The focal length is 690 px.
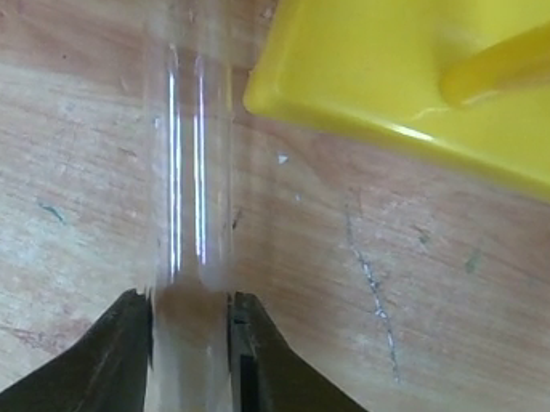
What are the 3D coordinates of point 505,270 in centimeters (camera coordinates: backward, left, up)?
(-15.2, -4.9, -1.4)

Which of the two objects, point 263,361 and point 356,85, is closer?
point 263,361

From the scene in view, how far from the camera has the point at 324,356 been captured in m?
0.154

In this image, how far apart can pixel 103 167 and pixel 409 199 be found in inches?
2.63

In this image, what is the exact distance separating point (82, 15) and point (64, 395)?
0.296 ft

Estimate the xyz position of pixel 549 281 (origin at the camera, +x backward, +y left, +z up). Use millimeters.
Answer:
(-152, -58, -16)

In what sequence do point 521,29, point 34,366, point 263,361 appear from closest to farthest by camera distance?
point 263,361
point 521,29
point 34,366

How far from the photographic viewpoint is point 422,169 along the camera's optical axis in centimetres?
15.0

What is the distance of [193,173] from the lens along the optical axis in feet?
0.490

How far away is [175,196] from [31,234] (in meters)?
0.034

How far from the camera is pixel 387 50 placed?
13.4cm

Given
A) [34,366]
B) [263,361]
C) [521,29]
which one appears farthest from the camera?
[34,366]

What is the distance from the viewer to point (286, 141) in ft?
0.490

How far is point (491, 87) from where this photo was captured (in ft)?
0.369

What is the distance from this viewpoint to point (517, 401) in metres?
0.154

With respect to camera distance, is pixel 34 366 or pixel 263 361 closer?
pixel 263 361

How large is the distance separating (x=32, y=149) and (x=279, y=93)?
57 mm

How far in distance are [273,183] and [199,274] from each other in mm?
26

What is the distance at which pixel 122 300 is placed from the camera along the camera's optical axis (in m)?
0.136

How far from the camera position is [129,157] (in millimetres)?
150

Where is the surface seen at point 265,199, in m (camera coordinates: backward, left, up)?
(-0.150, 0.002, 0.001)
